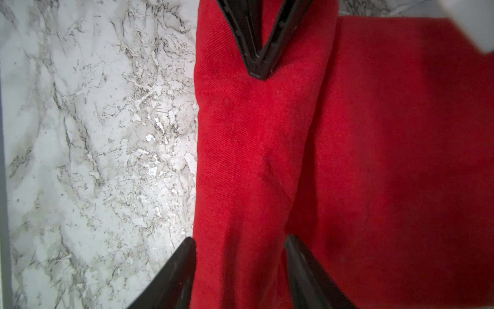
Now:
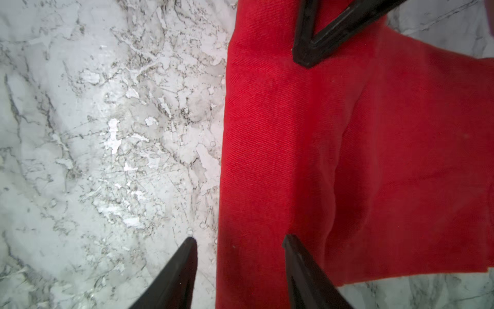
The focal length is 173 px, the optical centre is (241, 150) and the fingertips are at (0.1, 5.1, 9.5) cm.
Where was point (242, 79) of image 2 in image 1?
[204, 101]
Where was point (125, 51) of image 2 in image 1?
[131, 88]
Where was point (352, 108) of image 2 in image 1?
[311, 110]
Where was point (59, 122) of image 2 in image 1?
[92, 145]
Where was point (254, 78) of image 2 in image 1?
[213, 98]
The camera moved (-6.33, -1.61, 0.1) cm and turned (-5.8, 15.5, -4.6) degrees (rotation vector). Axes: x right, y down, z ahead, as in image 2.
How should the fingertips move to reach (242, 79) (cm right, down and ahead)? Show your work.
Match in image 1: (204, 101)
Lens distortion: small
Corrected for the turn = (204, 101) rotated by (5.8, -15.5, 4.6) degrees = (154, 70)
Shift in x = 154 - 242 = -88 px
Pixels from centre = 154 - 241 = -87 px
Depth = (focal length * move right - pixels from centre * move ahead) / shift = (173 * (-6.33) - (-87) * 0.1) / (-88) = (-1095.09 - (-8.7)) / (-88) = -1086.39 / (-88) = 12.3 cm
Right of the camera ≈ 0.1 cm
Down from the camera ≈ -4.7 cm
From the fingertips = (right, down, depth) - fingertips = (0.1, -4.7, 12.3) - (0.1, 5.1, 9.5) = (0.0, -9.8, 2.8) cm
Between the fingers? no
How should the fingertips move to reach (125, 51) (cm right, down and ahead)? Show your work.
Match in image 1: (131, 88)
Lens distortion: small
Corrected for the turn = (131, 88) rotated by (5.8, -15.5, 4.6) degrees = (48, 34)
Shift in x = 48 - 125 = -77 px
Pixels from centre = 48 - 241 = -193 px
Depth = (focal length * move right - pixels from centre * move ahead) / shift = (173 * (-6.33) - (-193) * 0.1) / (-77) = (-1095.09 - (-19.3)) / (-77) = -1075.79 / (-77) = 14.0 cm
Right of the camera ≈ -9.3 cm
Down from the camera ≈ -7.4 cm
From the fingertips = (right, down, depth) - fingertips = (-9.3, -7.4, 14.0) - (0.1, 5.1, 9.5) = (-9.4, -12.5, 4.5) cm
Between the fingers? no
